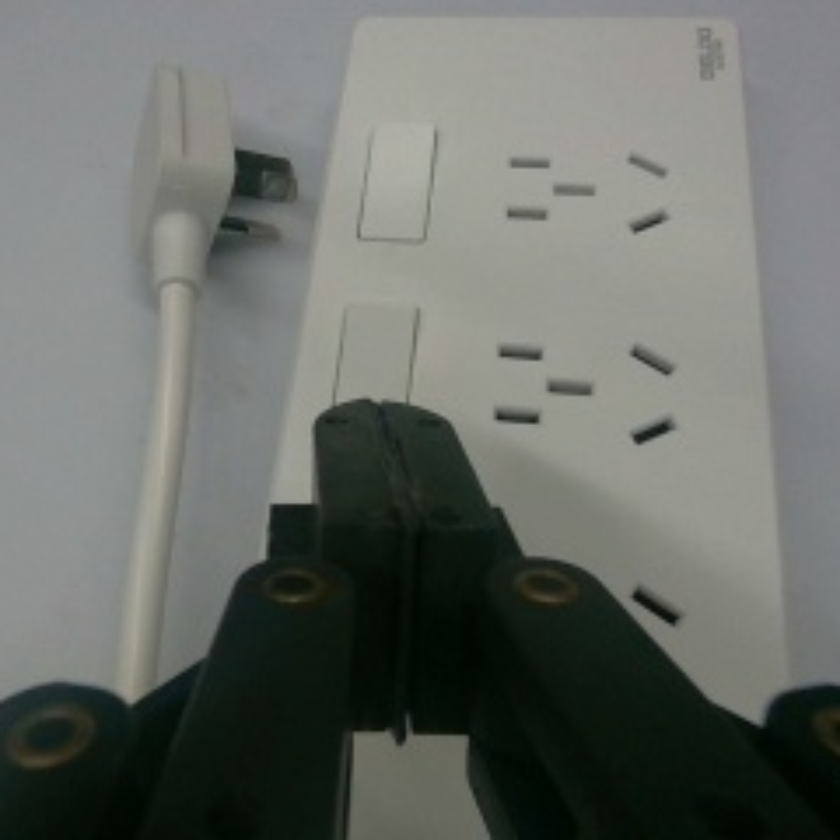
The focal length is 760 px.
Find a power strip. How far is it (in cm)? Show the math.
Location: (537, 295)
Edges: (299, 367), (764, 367)
Apparent size = 764 - 299 = 465 px
True size ~ 8.3 cm
Depth = focal length * true size / apparent size = 760 * 8.3 / 465 = 13.6 cm
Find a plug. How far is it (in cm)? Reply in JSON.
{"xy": [194, 169], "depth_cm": 15.5}
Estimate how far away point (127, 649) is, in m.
0.131
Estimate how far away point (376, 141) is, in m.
0.162
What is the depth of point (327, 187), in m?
0.160
